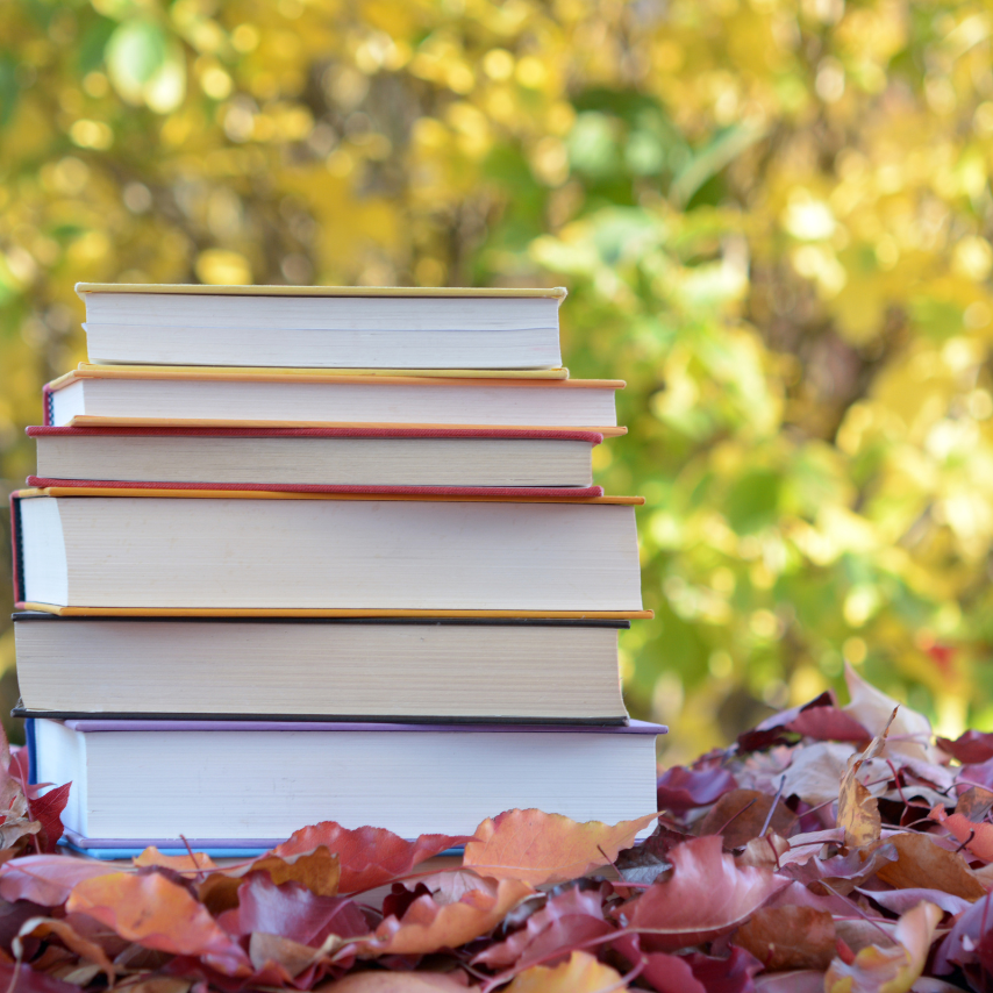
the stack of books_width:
0.22 meters.
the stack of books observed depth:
0.63 meters.
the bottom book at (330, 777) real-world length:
0.21 meters.
